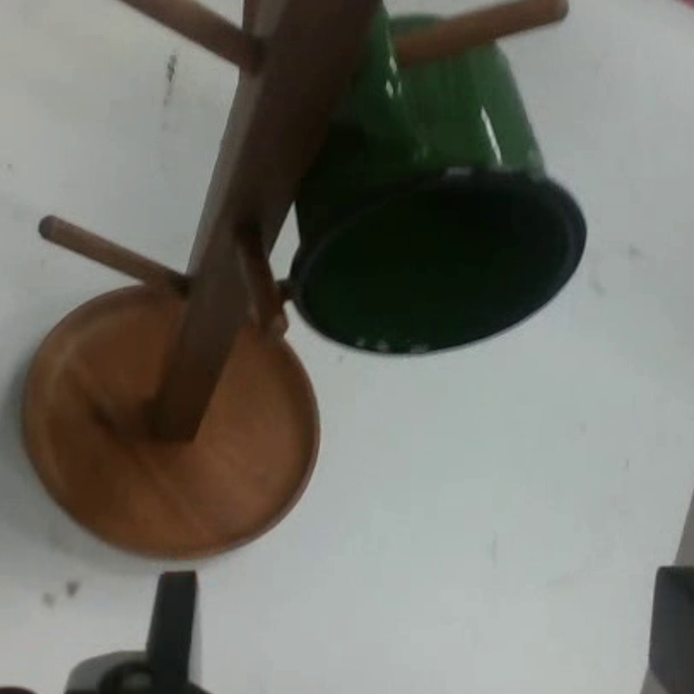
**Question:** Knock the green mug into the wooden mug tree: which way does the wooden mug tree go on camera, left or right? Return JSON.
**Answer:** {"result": "left"}

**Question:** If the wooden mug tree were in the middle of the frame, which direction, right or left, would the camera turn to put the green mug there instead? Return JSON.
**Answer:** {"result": "right"}

